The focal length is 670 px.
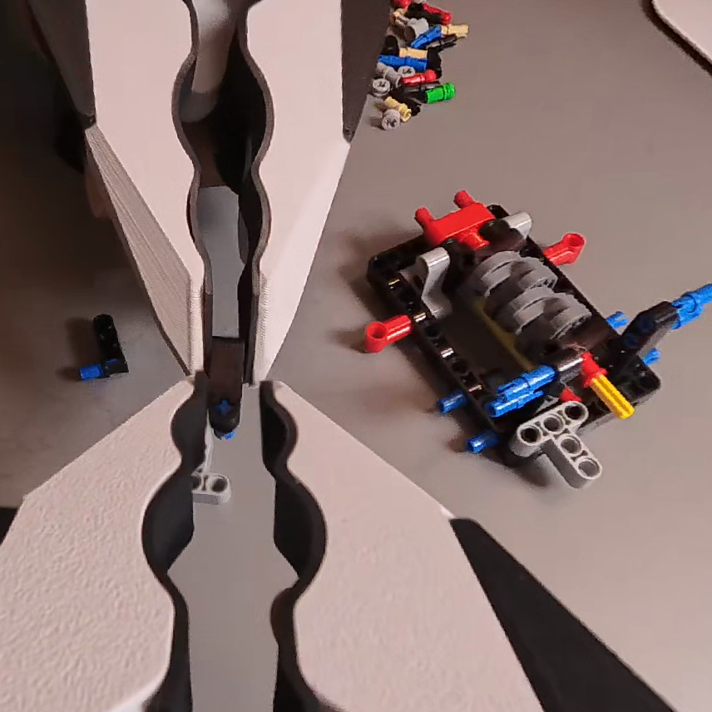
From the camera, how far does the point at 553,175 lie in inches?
11.56

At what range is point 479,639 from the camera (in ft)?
0.25

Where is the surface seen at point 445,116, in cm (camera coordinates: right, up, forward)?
(3.3, 9.8, 31.1)

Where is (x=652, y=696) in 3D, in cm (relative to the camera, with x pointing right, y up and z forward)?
(3.0, -3.6, 7.3)

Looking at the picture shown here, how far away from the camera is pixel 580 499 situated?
21.4 cm

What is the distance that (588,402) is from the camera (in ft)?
0.74

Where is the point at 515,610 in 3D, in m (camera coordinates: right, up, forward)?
(0.018, -0.031, 0.081)

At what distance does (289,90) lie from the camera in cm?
17.4

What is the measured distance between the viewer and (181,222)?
155 millimetres

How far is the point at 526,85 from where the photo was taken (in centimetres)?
32.5

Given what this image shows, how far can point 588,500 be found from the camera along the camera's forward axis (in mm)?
214

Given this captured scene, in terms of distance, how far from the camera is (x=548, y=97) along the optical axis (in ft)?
1.05
